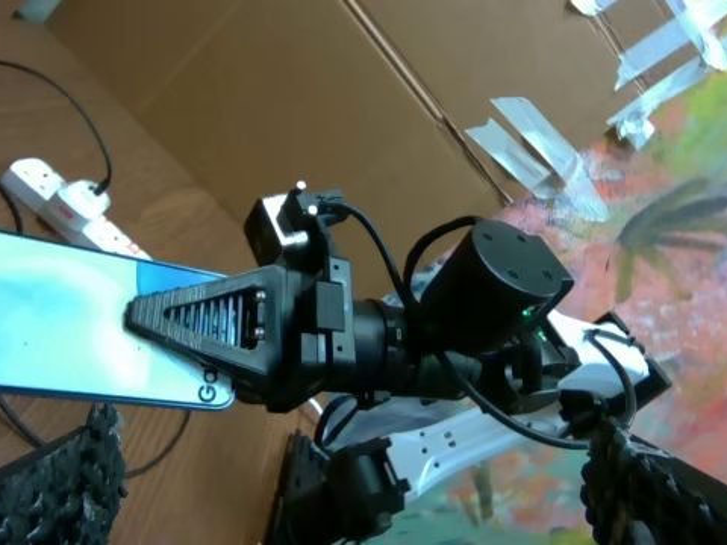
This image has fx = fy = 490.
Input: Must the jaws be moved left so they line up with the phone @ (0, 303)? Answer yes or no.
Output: yes
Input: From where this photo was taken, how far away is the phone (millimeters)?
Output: 216 mm
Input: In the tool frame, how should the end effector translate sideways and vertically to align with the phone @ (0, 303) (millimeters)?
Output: left: 159 mm / down: 35 mm
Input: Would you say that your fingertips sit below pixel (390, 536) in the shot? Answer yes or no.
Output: no
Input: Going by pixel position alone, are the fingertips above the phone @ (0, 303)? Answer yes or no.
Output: no
